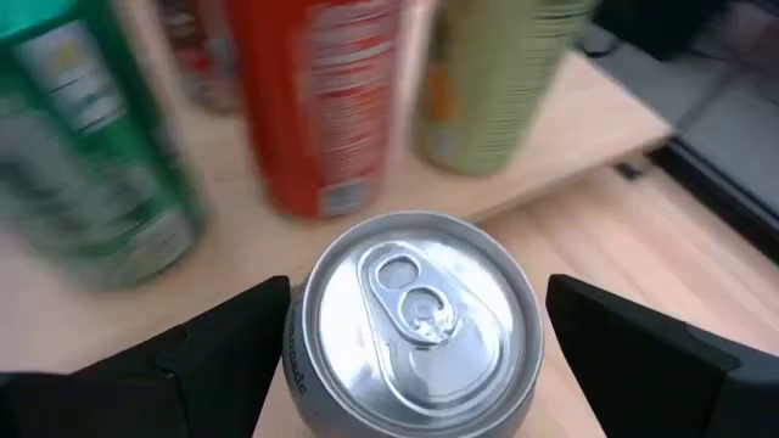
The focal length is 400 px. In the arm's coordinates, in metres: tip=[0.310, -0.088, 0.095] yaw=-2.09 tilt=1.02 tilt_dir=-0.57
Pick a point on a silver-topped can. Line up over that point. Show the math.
Silver-topped can: at (414, 323)
Where the gripper would land: (424, 289)
Offset right in the image ≈ -0.005 m
Offset up in the image ≈ -0.014 m
Image right, in the arm's axes = (cos(yaw), sin(yaw)) = (cos(-2.09), sin(-2.09)) = (-0.496, -0.868)
Image up, in the arm's axes = (-sin(yaw), cos(yaw)) = (0.868, -0.496)
Move = offset right × image right + offset up × image up = -0.005 × (-0.496, -0.868) + (-0.014) × (0.868, -0.496) = (-0.010, 0.011) m
Goal = tip + move = (0.310, -0.088) + (-0.010, 0.011) = (0.300, -0.077) m
Length of the move = √((-0.010)² + 0.011²) = 0.015 m
Lined up to begin with (within 0.02 m)? 0.015 < 0.02, so yes
